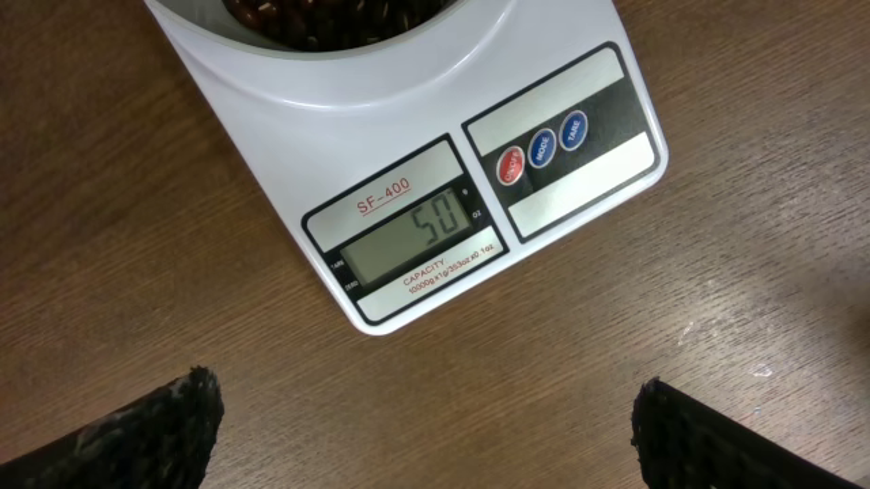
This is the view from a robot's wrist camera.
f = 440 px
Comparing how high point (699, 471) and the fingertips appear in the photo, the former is lower.
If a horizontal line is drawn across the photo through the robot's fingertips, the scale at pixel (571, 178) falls above it.
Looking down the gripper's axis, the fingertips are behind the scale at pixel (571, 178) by 10.5 centimetres.
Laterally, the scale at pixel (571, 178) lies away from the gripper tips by 5.7 centimetres right.
